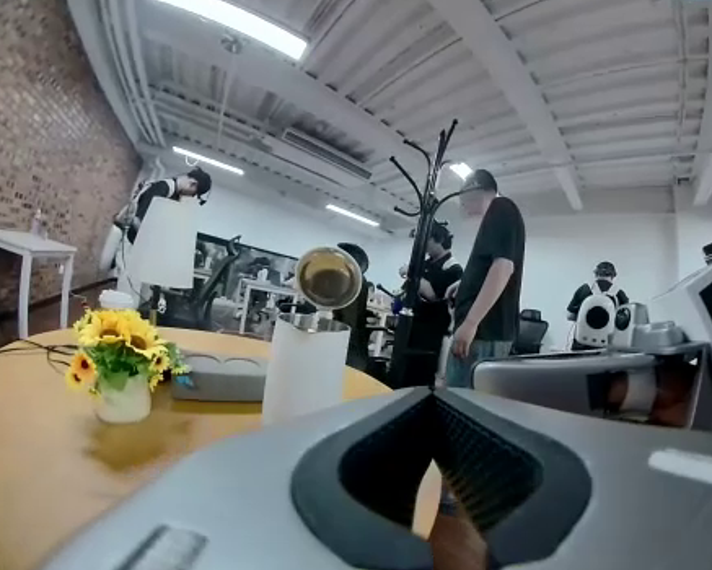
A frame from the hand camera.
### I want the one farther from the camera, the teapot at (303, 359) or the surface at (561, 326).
surface at (561, 326)

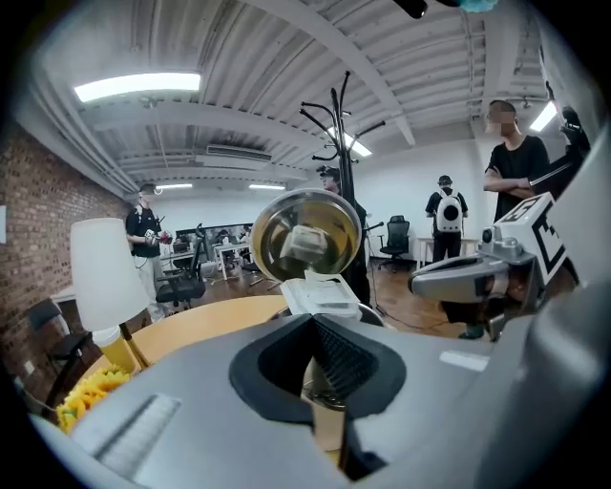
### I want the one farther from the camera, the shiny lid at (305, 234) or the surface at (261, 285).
surface at (261, 285)

